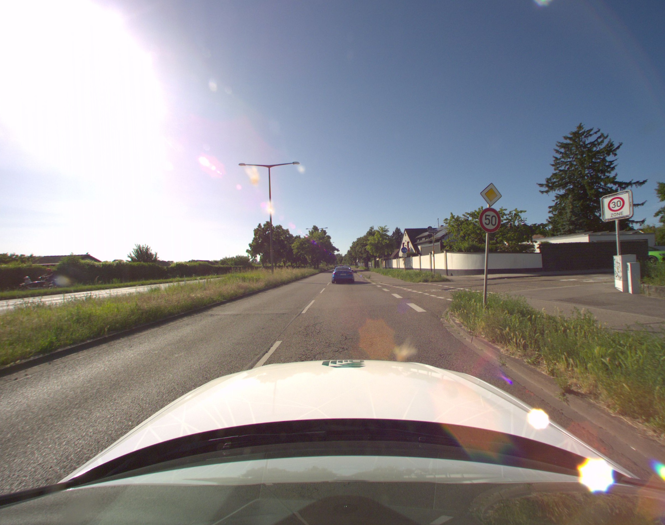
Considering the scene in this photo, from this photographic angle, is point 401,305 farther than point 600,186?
No

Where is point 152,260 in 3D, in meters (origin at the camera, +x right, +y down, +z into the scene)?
(-28.99, -0.23, 42.54)

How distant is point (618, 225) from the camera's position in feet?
123

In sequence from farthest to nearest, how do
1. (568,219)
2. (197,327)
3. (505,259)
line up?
(568,219), (505,259), (197,327)

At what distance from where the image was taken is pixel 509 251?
1812 centimetres

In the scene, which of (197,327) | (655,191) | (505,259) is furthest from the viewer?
(655,191)

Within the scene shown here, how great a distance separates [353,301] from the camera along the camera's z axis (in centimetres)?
1014

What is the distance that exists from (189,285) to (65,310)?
19.5 ft

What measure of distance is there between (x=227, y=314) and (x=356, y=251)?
5298 centimetres

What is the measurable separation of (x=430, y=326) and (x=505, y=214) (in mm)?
16909

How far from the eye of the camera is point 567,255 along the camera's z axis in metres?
17.4

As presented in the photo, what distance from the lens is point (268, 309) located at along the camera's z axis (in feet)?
29.1

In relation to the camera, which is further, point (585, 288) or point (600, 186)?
point (600, 186)

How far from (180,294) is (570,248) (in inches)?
934

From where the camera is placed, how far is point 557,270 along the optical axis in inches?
682

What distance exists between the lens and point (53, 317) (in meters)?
5.72

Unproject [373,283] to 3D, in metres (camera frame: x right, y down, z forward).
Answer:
(3.22, 1.62, 19.90)

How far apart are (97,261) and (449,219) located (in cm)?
4104

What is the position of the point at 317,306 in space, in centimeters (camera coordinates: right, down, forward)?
(-55, 157, 942)

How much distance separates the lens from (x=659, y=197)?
43374 mm

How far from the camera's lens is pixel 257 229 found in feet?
240

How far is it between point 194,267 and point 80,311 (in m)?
46.7

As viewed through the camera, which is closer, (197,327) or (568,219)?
(197,327)
